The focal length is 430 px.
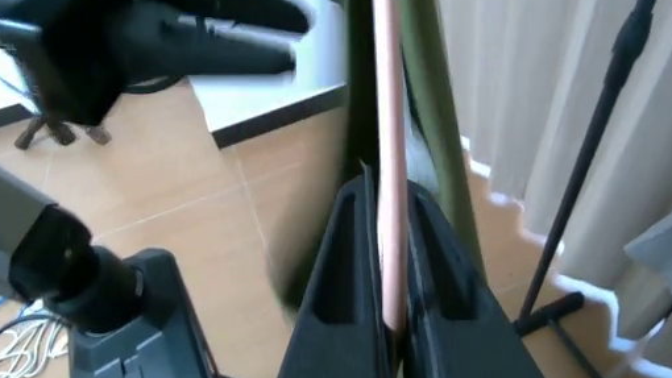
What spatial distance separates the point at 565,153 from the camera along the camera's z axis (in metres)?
1.06

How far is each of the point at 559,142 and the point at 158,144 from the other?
1777 millimetres

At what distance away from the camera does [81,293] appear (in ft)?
1.51

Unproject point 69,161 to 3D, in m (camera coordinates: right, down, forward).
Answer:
(-1.336, -0.137, 2.185)

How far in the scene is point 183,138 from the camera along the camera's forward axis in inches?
82.86

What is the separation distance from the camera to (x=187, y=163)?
1.96 meters

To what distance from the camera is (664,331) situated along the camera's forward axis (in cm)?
93.6

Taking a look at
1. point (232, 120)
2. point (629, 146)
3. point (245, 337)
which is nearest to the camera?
point (629, 146)

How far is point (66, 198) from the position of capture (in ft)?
6.49

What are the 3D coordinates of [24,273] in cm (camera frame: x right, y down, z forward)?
(-28.6, 7.8, 39.5)

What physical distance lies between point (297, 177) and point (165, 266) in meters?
1.21

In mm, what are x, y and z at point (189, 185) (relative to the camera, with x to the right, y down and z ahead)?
(-630, -14, 1865)

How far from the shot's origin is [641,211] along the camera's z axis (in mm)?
939

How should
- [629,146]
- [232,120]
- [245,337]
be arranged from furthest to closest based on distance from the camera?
[232,120]
[245,337]
[629,146]

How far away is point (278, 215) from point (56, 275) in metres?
1.21

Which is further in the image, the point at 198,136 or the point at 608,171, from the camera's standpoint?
the point at 198,136

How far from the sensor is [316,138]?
1886 millimetres

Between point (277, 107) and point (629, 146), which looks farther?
point (277, 107)

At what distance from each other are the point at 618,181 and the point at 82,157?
2.29 meters

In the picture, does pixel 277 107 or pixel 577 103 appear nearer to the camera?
pixel 577 103

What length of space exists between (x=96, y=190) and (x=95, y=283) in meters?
1.72

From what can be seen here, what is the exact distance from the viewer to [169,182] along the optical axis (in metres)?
1.90

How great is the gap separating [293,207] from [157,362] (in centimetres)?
117.1
